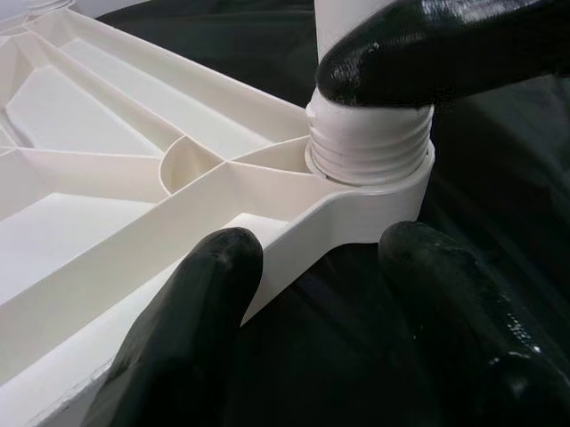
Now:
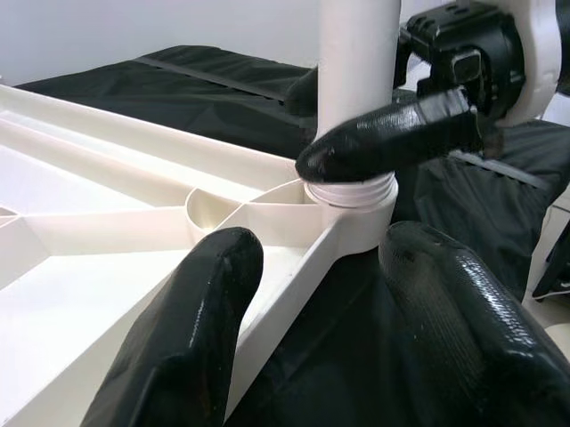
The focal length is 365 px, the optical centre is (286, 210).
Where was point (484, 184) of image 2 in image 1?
out of view
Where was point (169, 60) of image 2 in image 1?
out of view
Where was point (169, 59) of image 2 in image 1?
out of view
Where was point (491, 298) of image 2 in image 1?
on the gripper
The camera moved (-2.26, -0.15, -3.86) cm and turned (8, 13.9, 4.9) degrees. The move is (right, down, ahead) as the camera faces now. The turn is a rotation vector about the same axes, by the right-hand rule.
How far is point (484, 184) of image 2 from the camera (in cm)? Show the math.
In image 1: out of view, so can't triangulate
Estimated depth ≈ 27.0 cm
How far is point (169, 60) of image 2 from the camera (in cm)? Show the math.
In image 1: out of view, so can't triangulate
Estimated depth ≈ 52.5 cm
